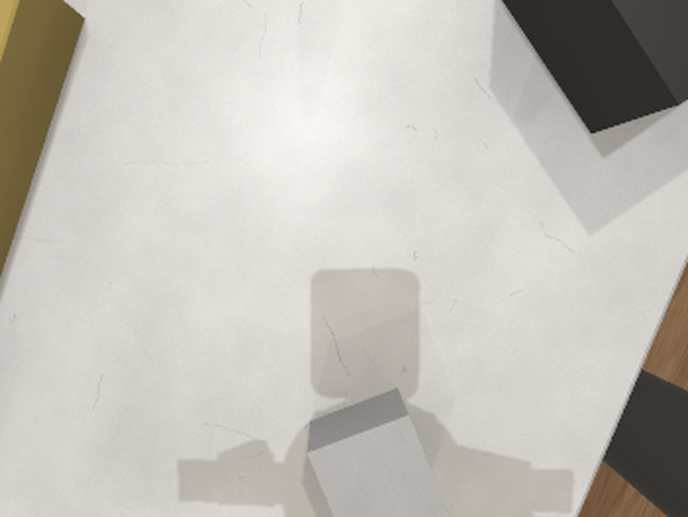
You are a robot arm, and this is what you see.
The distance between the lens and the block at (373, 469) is 19.3 cm.
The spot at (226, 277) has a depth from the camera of 22.0 cm.
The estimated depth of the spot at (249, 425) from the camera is 22.3 cm.
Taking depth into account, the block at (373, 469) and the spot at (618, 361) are 9.1 cm apart.
